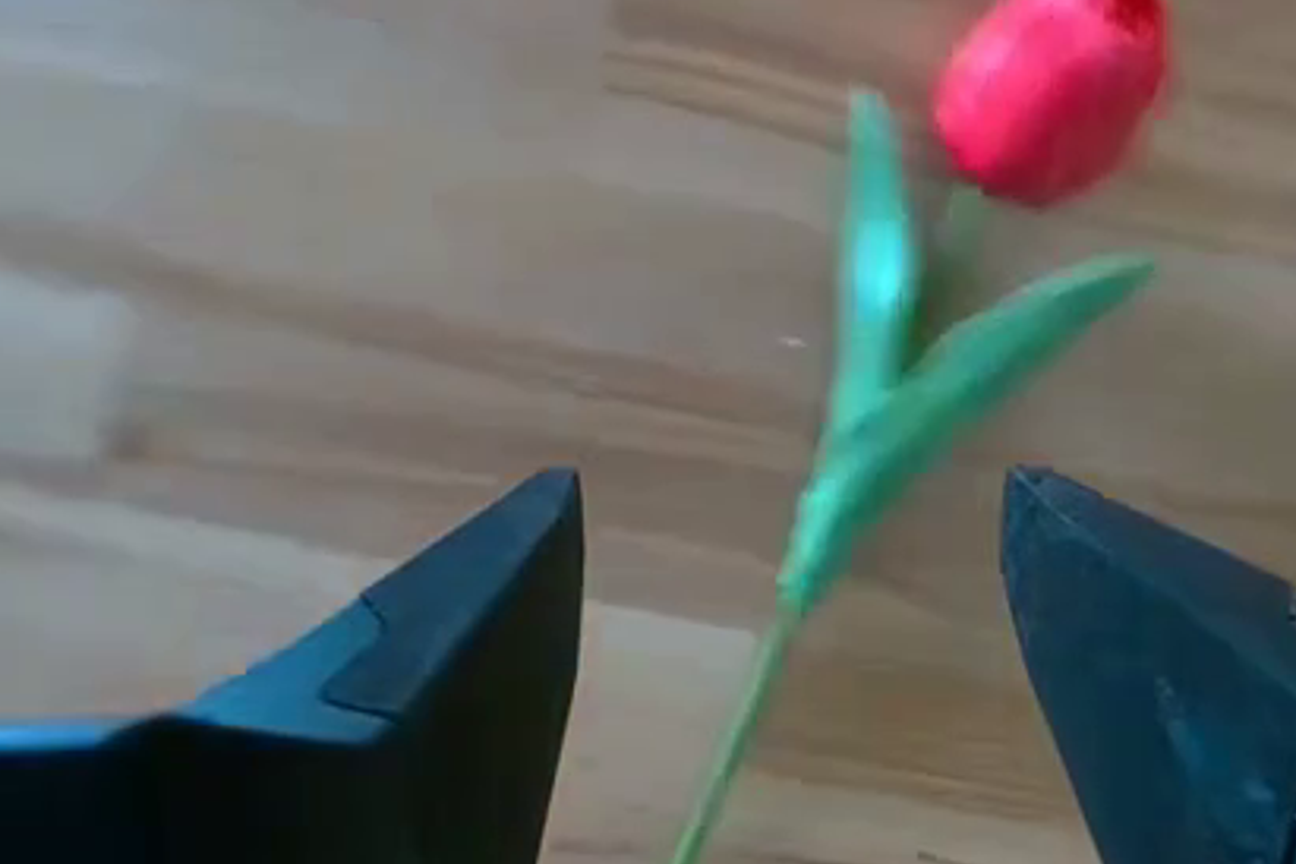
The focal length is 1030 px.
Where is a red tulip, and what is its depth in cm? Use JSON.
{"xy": [1061, 64], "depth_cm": 17.2}
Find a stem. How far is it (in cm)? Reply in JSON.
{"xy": [780, 632], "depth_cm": 22.2}
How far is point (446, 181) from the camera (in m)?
0.207
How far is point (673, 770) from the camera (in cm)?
22.7
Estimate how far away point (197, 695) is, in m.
0.222
